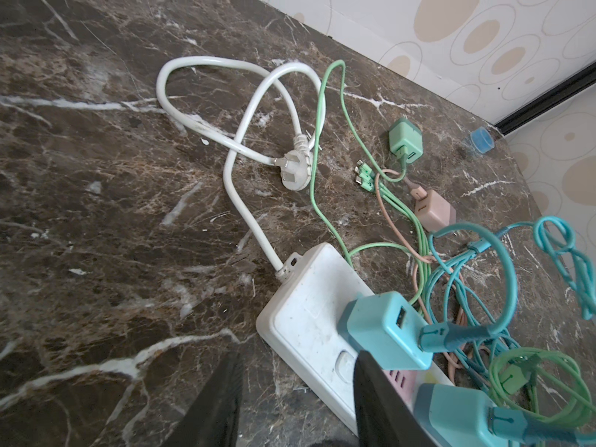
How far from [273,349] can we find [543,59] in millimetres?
763

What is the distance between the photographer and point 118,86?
0.188 m

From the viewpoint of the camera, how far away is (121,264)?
151mm

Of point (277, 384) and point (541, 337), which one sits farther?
point (541, 337)

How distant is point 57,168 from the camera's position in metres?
0.151

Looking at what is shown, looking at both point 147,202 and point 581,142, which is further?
point 581,142

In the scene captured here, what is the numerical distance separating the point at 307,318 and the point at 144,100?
0.196 m

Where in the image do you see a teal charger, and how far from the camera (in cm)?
[388, 329], 13.8 cm

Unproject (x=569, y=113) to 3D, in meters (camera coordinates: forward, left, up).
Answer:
(0.599, -0.650, 0.246)

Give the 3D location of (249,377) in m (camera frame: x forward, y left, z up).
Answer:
(0.164, 0.032, -0.094)

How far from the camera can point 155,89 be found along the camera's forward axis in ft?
0.651

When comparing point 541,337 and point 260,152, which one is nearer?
point 260,152

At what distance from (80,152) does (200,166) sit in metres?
0.073

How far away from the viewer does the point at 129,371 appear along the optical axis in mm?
136

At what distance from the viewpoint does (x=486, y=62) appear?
516 mm

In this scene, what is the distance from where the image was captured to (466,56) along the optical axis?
1.624ft

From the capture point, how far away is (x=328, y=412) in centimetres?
18.1

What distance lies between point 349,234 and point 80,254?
20.8cm
